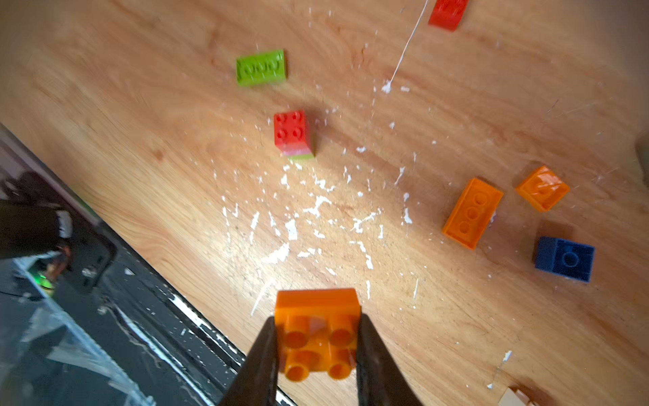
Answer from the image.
[INFO] the point at <526, 246> depth from viewpoint: 0.240 meters
[INFO] closest to lens, the point at <82, 334> or the point at <571, 87>: the point at <571, 87>
[INFO] distance camera to the point at <256, 373>: 0.066 meters
[INFO] the point at <153, 359> z distance from camera: 0.291 meters
